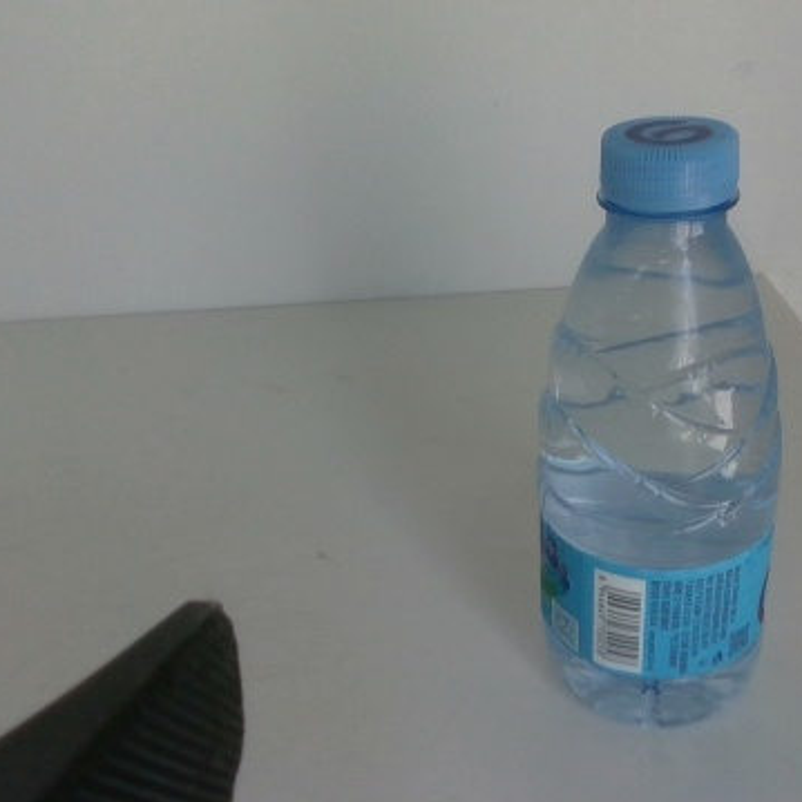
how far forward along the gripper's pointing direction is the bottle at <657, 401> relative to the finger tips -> 13.3cm
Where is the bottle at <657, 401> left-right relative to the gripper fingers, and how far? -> right 3.4cm
